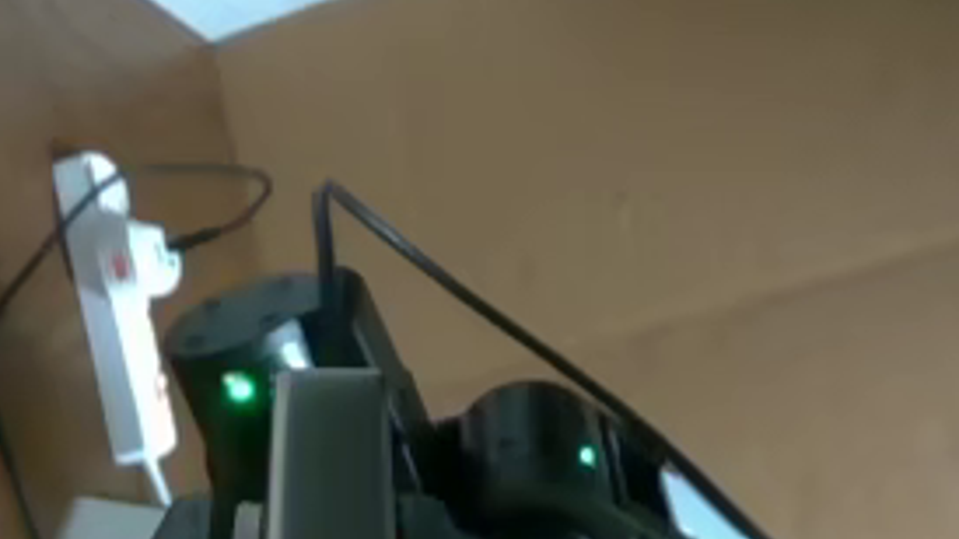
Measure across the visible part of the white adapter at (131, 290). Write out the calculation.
Actual size ≈ 21.0 cm
Edges: (103, 156), (166, 454)
Size in the image = √((166 - 103)² + (454 - 156)²) = 305 px
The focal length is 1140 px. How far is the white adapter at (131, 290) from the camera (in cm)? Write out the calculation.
Distance = focal length · actual size / size in the image = 1140 · 21.0 / 305 = 78.5 cm
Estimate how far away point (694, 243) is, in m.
1.057
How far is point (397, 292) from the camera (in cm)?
110.8
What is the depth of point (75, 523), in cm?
29.7
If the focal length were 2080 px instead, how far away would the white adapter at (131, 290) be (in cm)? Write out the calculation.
Distance = focal length · actual size / size in the image = 2080 · 21.0 / 305 = 143.2 cm
